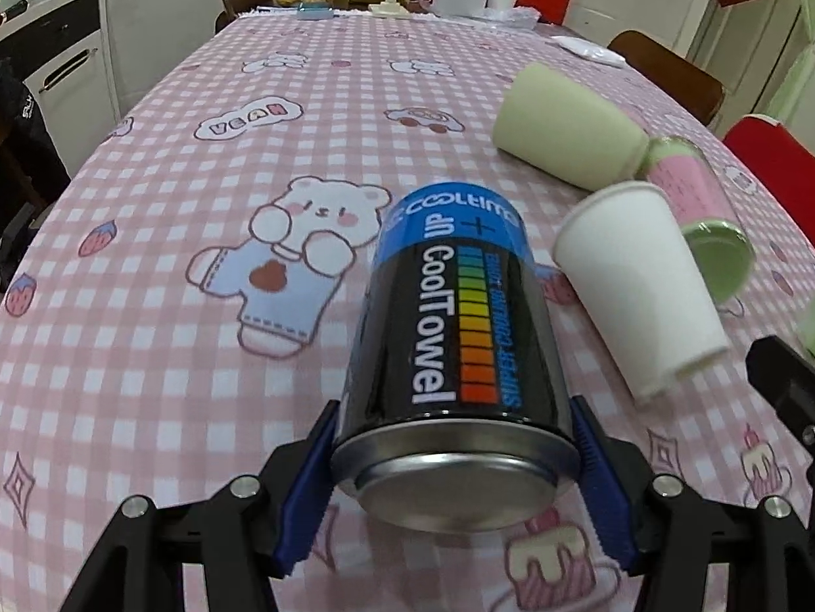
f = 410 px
If the pink-green canister were shoved to the left across the picture, would it head toward the middle or the edge? -> the middle
If the camera pans left, does the pink-green canister leave the frame later or earlier than whatever is at the centre right now? -> earlier
